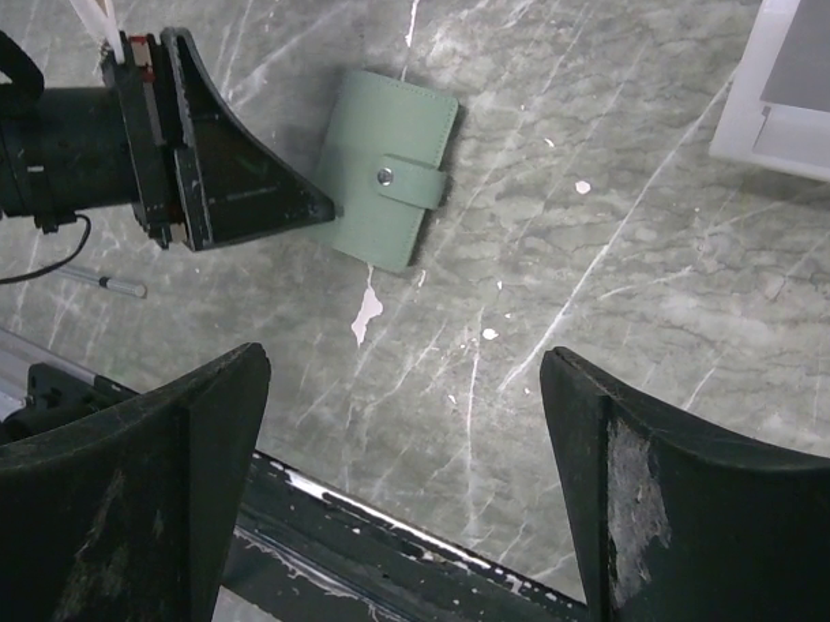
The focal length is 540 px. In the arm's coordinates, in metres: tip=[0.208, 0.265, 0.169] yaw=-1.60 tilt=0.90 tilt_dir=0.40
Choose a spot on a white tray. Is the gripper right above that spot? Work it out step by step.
White tray: pixel (796, 90)
Going straight down, the gripper lands at: (554, 301)
Gap right in the picture ≈ 0.105 m
Gap up in the picture ≈ 0.099 m
Picture right, in the arm's axes = (cos(yaw), sin(yaw)) = (cos(-1.60), sin(-1.60)) = (-0.029, -1.000)
Picture up, in the arm's axes = (-sin(yaw), cos(yaw)) = (1.000, -0.029)
Move = gap right · picture right + gap up · picture up = 0.105 · (-0.029, -1.000) + 0.099 · (1.000, -0.029) = (0.096, -0.108) m
New position = tip + move = (0.208, 0.265) + (0.096, -0.108) = (0.304, 0.157) m
Distance to move = √(0.096² + (-0.108)²) = 0.144 m
Lined up (within 0.02 m)? 0.144 ≥ 0.02, so no
